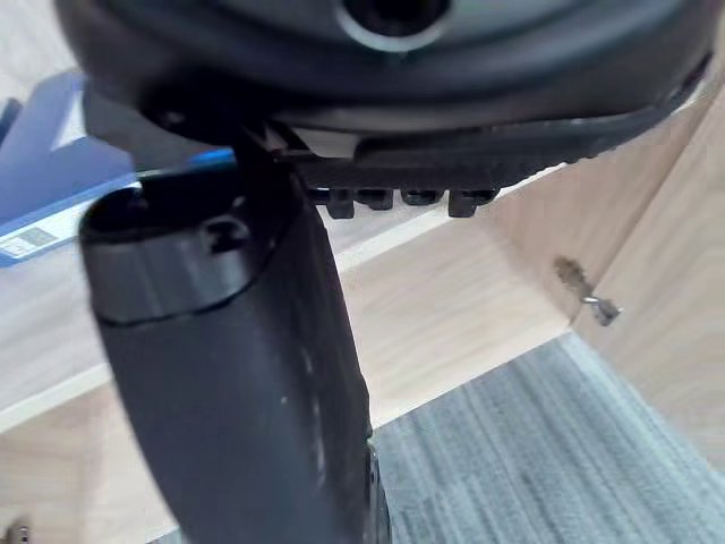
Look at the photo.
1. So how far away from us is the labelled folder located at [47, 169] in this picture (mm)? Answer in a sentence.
The distance from the camera to the labelled folder located at [47, 169] is 239 millimeters.
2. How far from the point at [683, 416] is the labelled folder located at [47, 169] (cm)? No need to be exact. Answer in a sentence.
The labelled folder located at [47, 169] and the point at [683, 416] sit about 66 centimeters from each other.
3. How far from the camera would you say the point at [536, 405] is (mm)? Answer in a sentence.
From the lens, the point at [536, 405] is about 573 millimeters away.
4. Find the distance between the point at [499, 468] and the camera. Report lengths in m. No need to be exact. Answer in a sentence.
The camera sees the point at [499, 468] at a depth of 0.54 meters.
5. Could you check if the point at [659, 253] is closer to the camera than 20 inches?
Yes
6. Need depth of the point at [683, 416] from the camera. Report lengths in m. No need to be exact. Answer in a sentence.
The camera is separated from the point at [683, 416] by 0.40 meters.
